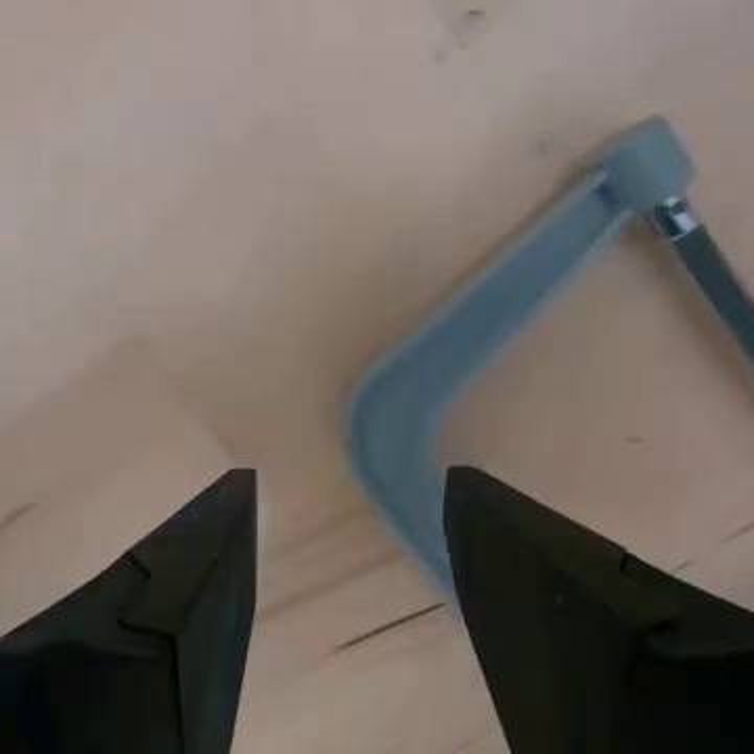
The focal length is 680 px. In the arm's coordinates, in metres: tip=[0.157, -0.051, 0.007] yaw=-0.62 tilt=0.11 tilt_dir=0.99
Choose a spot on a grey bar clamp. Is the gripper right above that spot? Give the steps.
Grey bar clamp: at (445, 361)
Going straight down, the gripper lands at: (344, 457)
Offset right in the image ≈ 0.018 m
Offset up in the image ≈ 0.019 m
Image right, in the arm's axes = (cos(yaw), sin(yaw)) = (cos(-0.62), sin(-0.62)) = (0.814, -0.581)
Image up, in the arm's axes = (-sin(yaw), cos(yaw)) = (0.581, 0.814)
Move = offset right × image right + offset up × image up = 0.018 × (0.814, -0.581) + 0.019 × (0.581, 0.814) = (0.026, 0.005) m
Goal = tip + move = (0.157, -0.051) + (0.026, 0.005) = (0.183, -0.046) m
Length of the move = √(0.026² + 0.005²) = 0.026 m
Lined up (within 0.02 m)? 0.026 ≥ 0.02, so no
